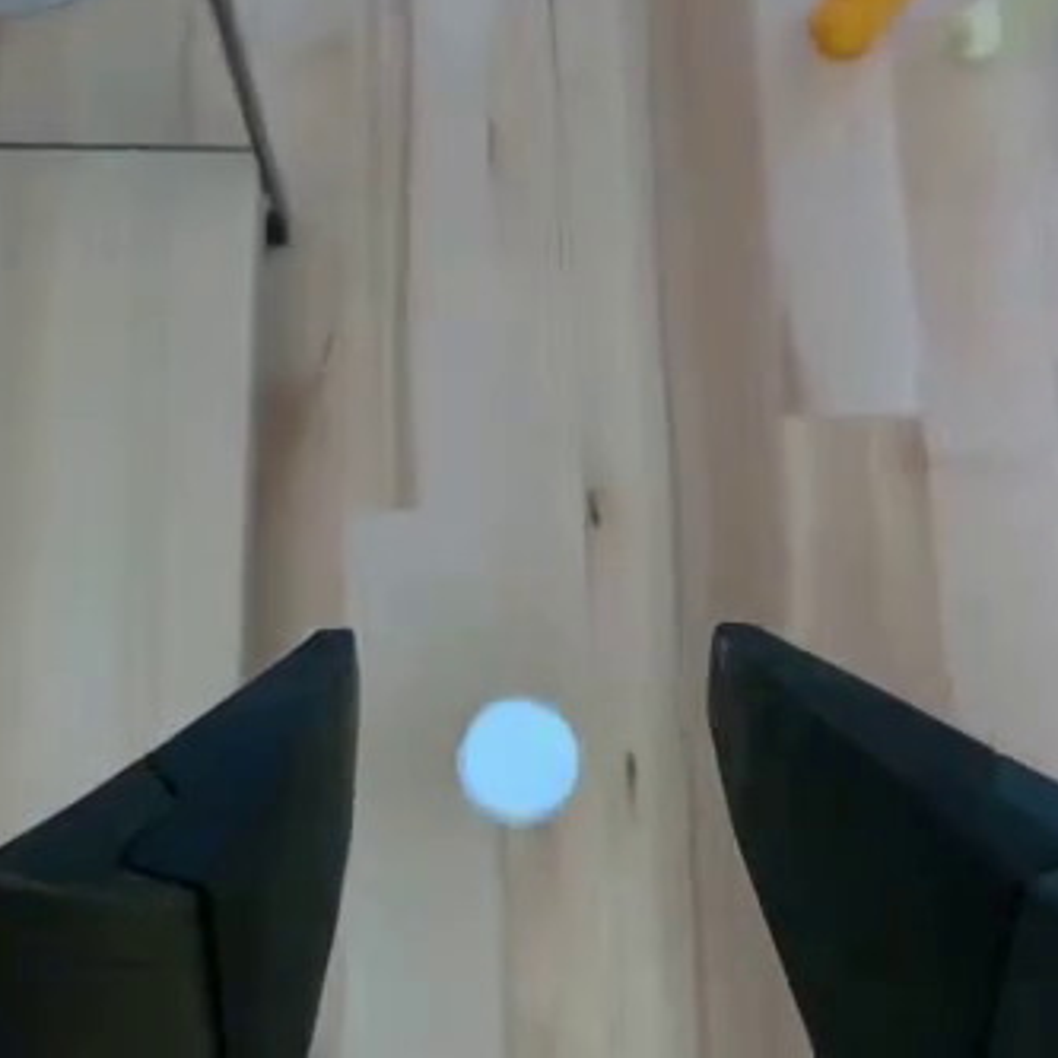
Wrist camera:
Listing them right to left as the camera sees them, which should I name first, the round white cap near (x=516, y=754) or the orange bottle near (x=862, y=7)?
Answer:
the orange bottle
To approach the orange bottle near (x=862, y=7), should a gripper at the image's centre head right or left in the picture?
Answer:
right
